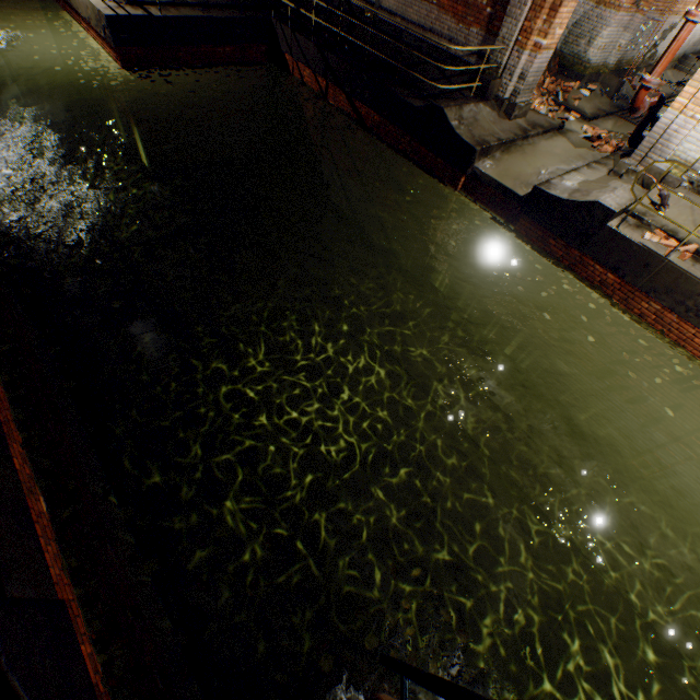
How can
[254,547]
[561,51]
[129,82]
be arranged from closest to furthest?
[254,547] → [129,82] → [561,51]

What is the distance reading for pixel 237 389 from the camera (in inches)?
367

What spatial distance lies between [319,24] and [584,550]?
17.1 meters

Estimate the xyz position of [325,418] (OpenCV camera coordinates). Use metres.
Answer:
(-0.66, 1.82, 9.34)

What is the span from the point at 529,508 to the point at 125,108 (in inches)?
680

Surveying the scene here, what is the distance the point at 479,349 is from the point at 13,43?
902 inches

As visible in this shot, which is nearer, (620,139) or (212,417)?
(212,417)

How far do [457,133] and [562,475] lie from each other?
8.91m

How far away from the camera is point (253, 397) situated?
30.6ft

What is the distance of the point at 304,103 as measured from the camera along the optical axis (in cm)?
1223

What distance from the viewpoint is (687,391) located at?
23.5 ft

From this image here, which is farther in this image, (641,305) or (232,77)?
(232,77)

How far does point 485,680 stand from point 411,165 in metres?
12.0

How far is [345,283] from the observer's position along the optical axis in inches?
473

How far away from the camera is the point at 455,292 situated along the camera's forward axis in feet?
36.0

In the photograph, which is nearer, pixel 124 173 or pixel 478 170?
pixel 478 170

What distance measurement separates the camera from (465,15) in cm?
927

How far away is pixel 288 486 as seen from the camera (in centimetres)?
802

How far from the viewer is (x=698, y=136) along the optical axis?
6922mm

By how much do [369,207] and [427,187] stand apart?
265 cm

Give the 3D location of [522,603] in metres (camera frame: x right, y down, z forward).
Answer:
(3.68, 5.41, 7.48)

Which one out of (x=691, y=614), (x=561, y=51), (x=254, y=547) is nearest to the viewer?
(x=254, y=547)

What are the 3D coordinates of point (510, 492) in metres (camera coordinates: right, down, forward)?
(4.02, 3.58, 8.79)
